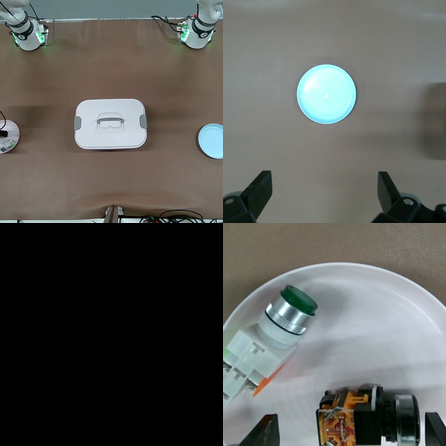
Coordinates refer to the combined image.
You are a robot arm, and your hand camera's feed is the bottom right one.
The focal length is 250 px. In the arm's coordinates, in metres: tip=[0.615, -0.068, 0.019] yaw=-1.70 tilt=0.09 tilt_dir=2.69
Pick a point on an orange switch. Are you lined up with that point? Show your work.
Orange switch: pixel (366, 420)
Going straight down, the gripper lands at: (351, 417)
Offset right in the image ≈ 0.010 m
Offset up in the image ≈ 0.000 m
Image right, in the arm's axes = (cos(yaw), sin(yaw)) = (cos(-1.70), sin(-1.70)) = (-0.129, -0.992)
Image up, in the arm's axes = (-sin(yaw), cos(yaw)) = (0.992, -0.129)
Move = offset right · image right + offset up · image up = 0.010 · (-0.129, -0.992) + 0.000 · (0.992, -0.129) = (-0.001, -0.010) m
New position = tip + move = (0.615, -0.068) + (-0.001, -0.010) = (0.614, -0.078) m
Length of the move = √((-0.001)² + (-0.010)²) = 0.010 m
Lined up (within 0.02 m)? 0.010 < 0.02, so yes
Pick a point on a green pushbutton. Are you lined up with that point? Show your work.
Green pushbutton: pixel (264, 352)
Going straight down, the gripper lands at: (351, 417)
Offset right in the image ≈ -0.048 m
Offset up in the image ≈ 0.049 m
Image right, in the arm's axes = (cos(yaw), sin(yaw)) = (cos(-1.70), sin(-1.70)) = (-0.129, -0.992)
Image up, in the arm's axes = (-sin(yaw), cos(yaw)) = (0.992, -0.129)
Move = offset right · image right + offset up · image up = -0.048 · (-0.129, -0.992) + 0.049 · (0.992, -0.129) = (0.055, 0.041) m
New position = tip + move = (0.615, -0.068) + (0.055, 0.041) = (0.670, -0.027) m
Length of the move = √(0.055² + 0.041²) = 0.069 m
Lined up (within 0.02 m)? 0.069 ≥ 0.02, so no
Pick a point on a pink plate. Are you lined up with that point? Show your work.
Pink plate: pixel (430, 333)
Going straight down, the gripper lands at: (351, 417)
Offset right in the image ≈ 0.055 m
Offset up in the image ≈ 0.052 m
Image right, in the arm's axes = (cos(yaw), sin(yaw)) = (cos(-1.70), sin(-1.70)) = (-0.129, -0.992)
Image up, in the arm's axes = (-sin(yaw), cos(yaw)) = (0.992, -0.129)
Move = offset right · image right + offset up · image up = 0.055 · (-0.129, -0.992) + 0.052 · (0.992, -0.129) = (0.044, -0.061) m
New position = tip + move = (0.615, -0.068) + (0.044, -0.061) = (0.659, -0.129) m
Length of the move = √(0.044² + (-0.061)²) = 0.075 m
Lined up (within 0.02 m)? 0.075 ≥ 0.02, so no
